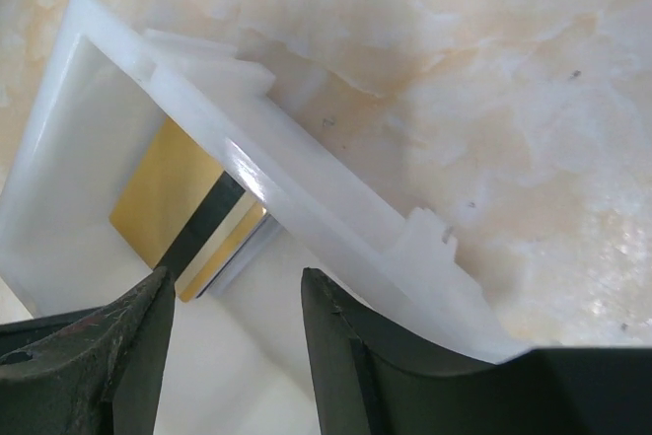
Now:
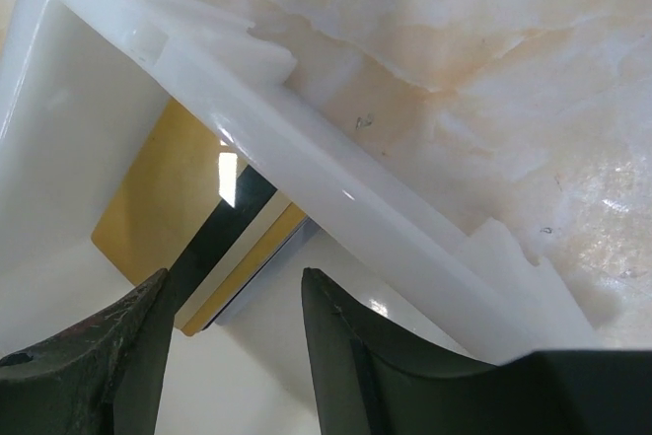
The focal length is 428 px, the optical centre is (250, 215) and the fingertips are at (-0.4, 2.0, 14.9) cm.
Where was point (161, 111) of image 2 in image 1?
[161, 120]
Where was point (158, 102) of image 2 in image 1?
[157, 113]
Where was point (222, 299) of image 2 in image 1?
[211, 271]
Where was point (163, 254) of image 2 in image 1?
[164, 228]
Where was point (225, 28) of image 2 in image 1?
[211, 55]
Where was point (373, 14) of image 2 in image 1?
[333, 39]
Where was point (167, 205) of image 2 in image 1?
[168, 193]
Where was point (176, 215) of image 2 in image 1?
[175, 201]
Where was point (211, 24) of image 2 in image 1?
[197, 53]
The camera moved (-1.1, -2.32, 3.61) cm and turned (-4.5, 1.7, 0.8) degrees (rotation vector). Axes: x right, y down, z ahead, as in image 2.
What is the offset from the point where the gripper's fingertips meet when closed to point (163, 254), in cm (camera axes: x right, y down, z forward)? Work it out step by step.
In image 1: (164, 228)
Lens distortion: small
Without the rotation = (164, 228) rotated by (4.5, -1.7, -0.8) degrees = (151, 196)
Disparity in y = 196 − 254 = -58 px
Pixels from centre = 196 − 215 = -19 px
Depth = (focal length × move down − pixels from centre × move ahead) ÷ disparity = (428 × (-2.32) − (-19) × 3.61) ÷ (-58) = (-992.96 − (-68.59)) ÷ (-58) = -924.37 ÷ (-58) = 15.9 cm
Right of the camera = (x − centre x) × depth ÷ focal length = (163 − 250) × 15.9 ÷ 428 = -3.2 cm
Down from the camera = (y − centre y) × depth ÷ focal length = (254 − 215) × 15.9 ÷ 428 = 1.4 cm
Offset = (right, down, depth) − fingertips = (-3.2, 1.4, 15.9) − (-0.4, 2.0, 14.9) = (-2.8, -0.6, 1.0) cm
Would closing now pinch that exact spot? maybe
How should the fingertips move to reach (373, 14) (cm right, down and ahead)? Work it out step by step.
In image 1: (333, 39)
Lens distortion: small
Without the rotation = (333, 39) rotated by (4.5, -1.7, -0.8) degrees = (320, -2)
Disparity in x = 320 − 373 = -53 px
Pixels from centre = 320 − 250 = 70 px
Depth = (focal length × move right − pixels from centre × move ahead) ÷ disparity = (428 × (-1.1) − 70 × 3.61) ÷ (-53) = (-470.8 − 252.7) ÷ (-53) = -723.5 ÷ (-53) = 13.7 cm
Right of the camera = (x − centre x) × depth ÷ focal length = (373 − 250) × 13.7 ÷ 428 = 3.9 cm
Down from the camera = (y − centre y) × depth ÷ focal length = (14 − 215) × 13.7 ÷ 428 = -6.4 cm
Offset = (right, down, depth) − fingertips = (3.9, -6.4, 13.7) − (-0.4, 2.0, 14.9) = (4.3, -8.4, -1.2) cm
Would closing now pinch that exact spot? no
